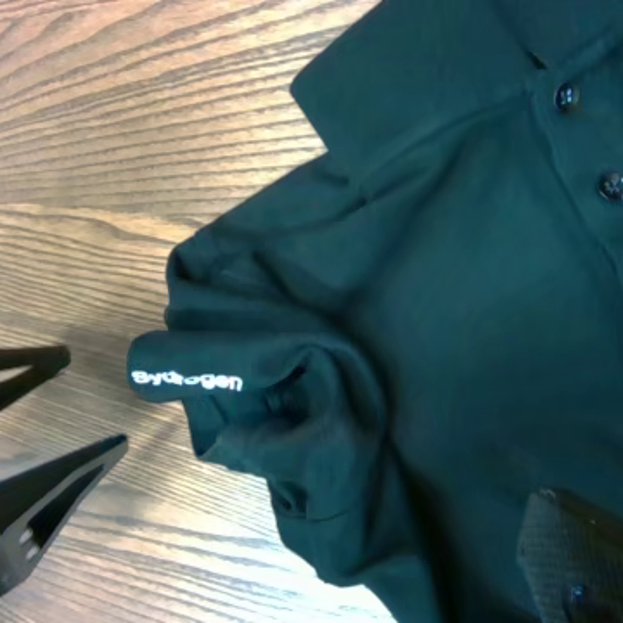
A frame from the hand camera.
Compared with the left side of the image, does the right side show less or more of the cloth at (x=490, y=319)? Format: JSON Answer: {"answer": "more"}
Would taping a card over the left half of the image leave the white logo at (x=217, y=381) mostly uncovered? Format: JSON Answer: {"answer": "no"}
